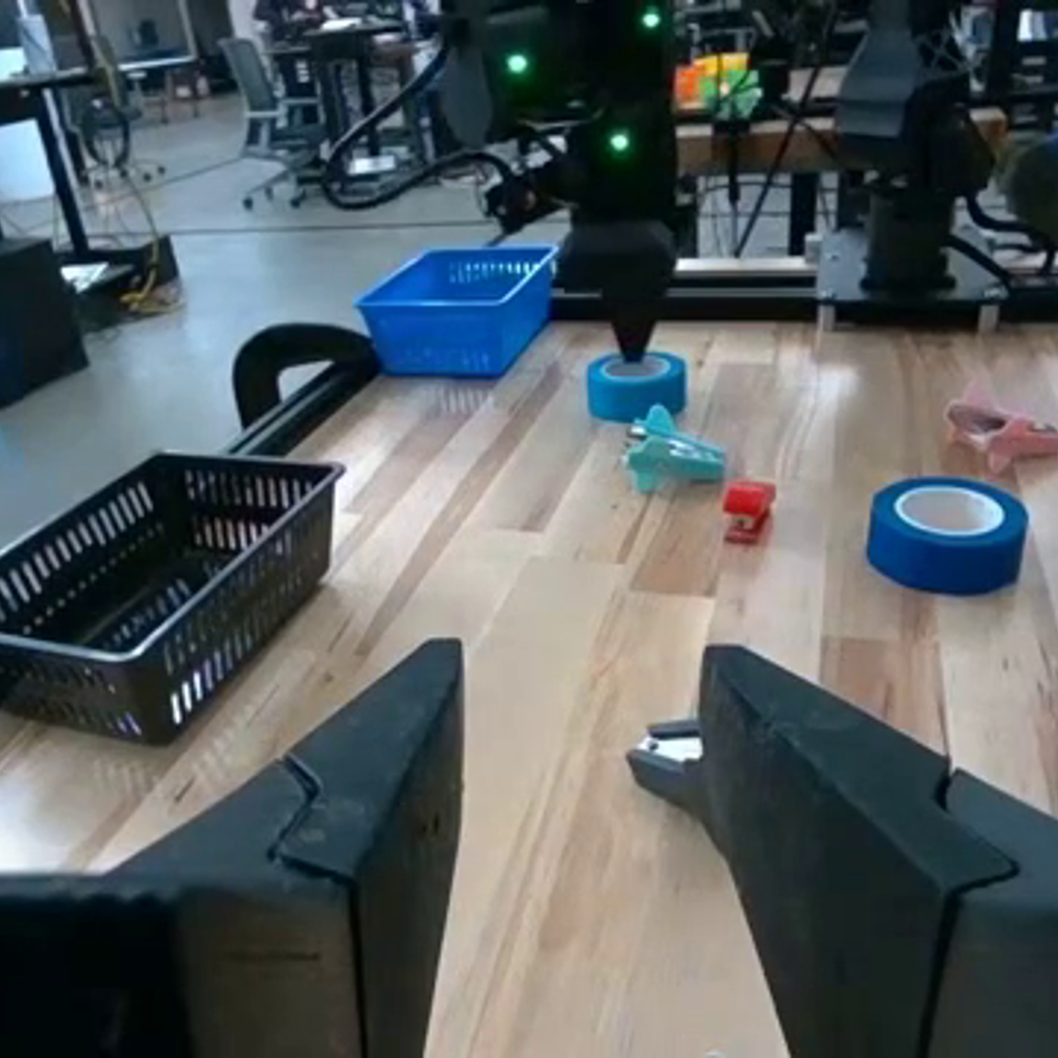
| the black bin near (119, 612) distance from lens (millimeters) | 449 |
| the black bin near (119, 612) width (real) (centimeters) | 16.5 |
